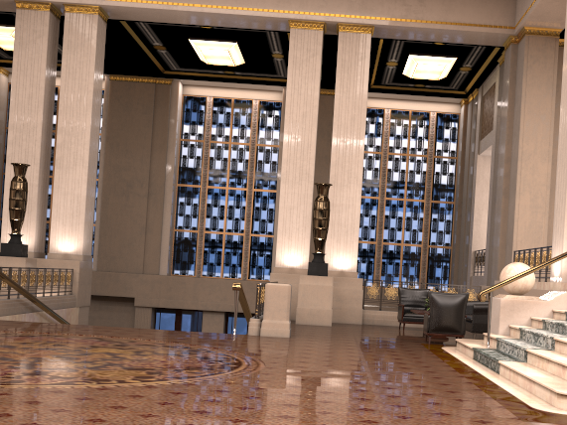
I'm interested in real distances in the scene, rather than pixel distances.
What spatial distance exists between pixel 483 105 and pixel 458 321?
11.2 m

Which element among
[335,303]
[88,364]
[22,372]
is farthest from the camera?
[335,303]

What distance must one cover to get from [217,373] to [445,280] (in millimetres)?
18280

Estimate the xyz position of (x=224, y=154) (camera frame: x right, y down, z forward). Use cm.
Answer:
(-171, -170, 2628)

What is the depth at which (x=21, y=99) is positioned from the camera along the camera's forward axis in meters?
19.2

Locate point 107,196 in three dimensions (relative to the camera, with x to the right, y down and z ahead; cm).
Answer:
(-502, -45, 2571)

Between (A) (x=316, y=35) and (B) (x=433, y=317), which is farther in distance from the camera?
(A) (x=316, y=35)

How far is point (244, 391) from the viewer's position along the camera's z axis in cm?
703

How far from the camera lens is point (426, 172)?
25.9m

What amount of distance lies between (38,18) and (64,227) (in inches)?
176

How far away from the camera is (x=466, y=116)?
997 inches

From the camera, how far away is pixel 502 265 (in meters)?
18.3

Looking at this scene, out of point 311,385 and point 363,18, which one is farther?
point 363,18

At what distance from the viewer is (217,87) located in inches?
1039

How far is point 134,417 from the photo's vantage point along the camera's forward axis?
5.58 meters

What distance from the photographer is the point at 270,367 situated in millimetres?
8890

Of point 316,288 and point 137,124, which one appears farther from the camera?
point 137,124

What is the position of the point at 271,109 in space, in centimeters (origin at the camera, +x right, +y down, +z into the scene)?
(-33, -303, 2631)

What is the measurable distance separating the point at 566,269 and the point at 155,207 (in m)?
15.0

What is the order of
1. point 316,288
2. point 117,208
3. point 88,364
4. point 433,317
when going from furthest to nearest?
point 117,208 → point 316,288 → point 433,317 → point 88,364

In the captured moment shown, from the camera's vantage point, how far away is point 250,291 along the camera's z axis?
25.0m

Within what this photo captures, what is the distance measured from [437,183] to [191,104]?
7656 mm

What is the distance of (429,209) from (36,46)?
12061 millimetres
